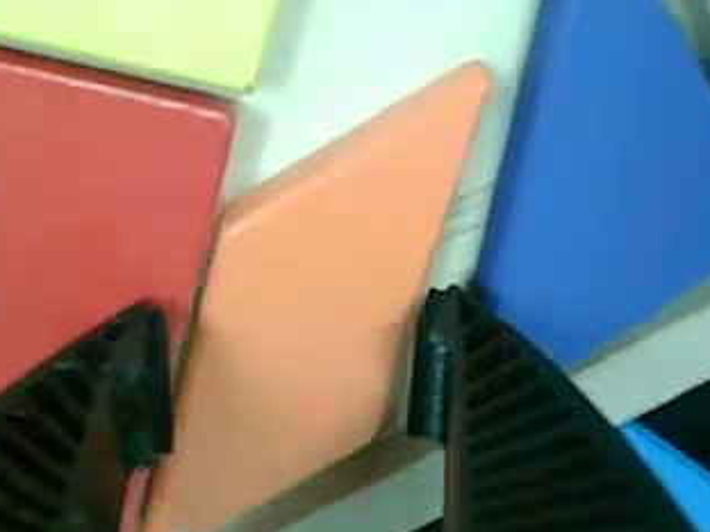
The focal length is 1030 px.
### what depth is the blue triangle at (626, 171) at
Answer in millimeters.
128 millimeters

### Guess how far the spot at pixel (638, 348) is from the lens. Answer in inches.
5.3 inches

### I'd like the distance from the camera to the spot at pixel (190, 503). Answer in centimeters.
13.9 centimeters

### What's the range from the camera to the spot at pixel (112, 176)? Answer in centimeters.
11.6 centimeters

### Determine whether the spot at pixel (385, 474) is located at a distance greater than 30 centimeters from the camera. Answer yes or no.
no

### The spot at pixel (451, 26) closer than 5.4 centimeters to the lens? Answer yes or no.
no

